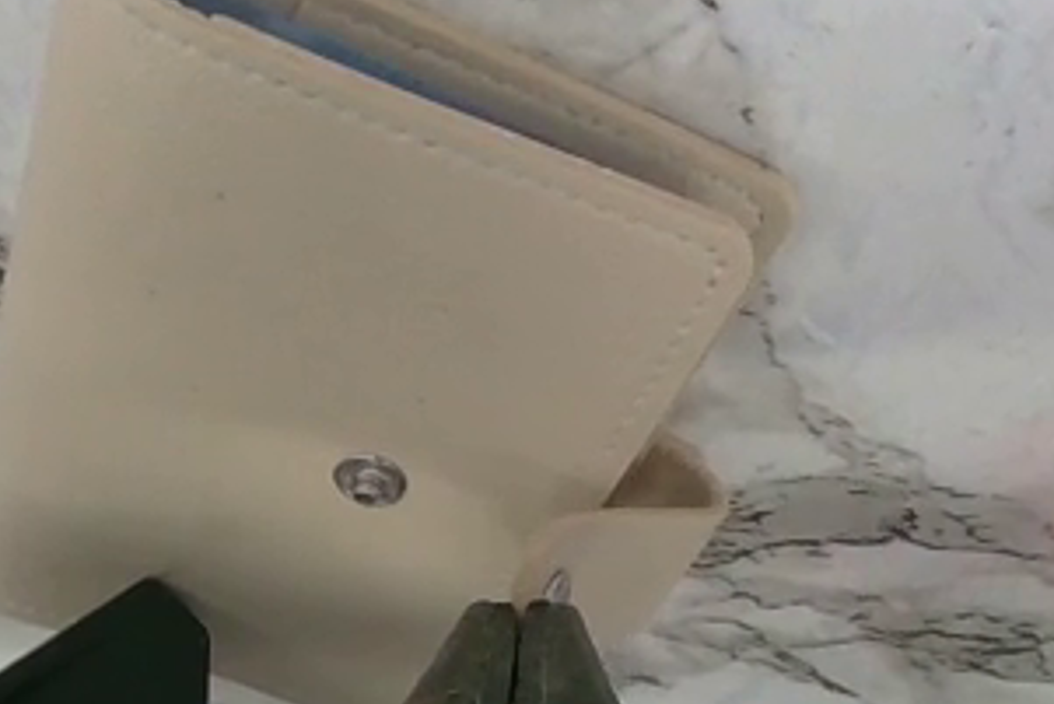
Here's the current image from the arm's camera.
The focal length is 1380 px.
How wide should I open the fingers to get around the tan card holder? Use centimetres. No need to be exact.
9 cm.
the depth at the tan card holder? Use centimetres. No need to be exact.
15 cm.
